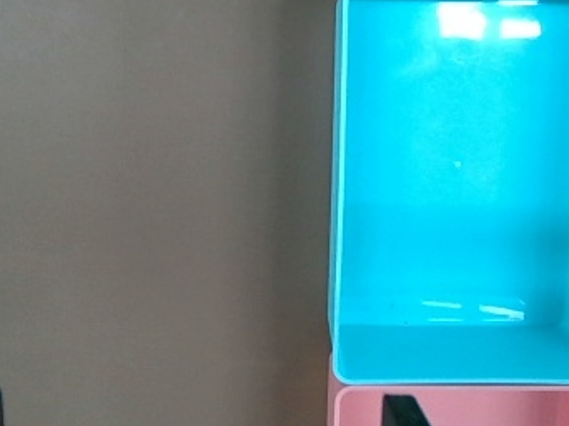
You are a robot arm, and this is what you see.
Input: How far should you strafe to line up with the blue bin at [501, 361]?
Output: 22.8 cm right
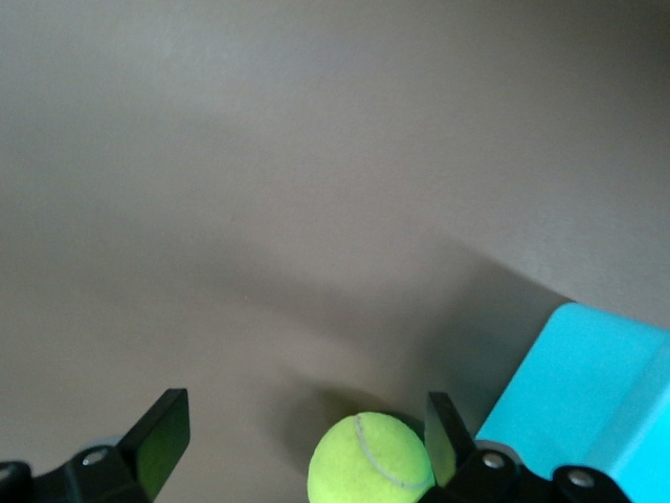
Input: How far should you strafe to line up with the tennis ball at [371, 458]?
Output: 2.6 cm right
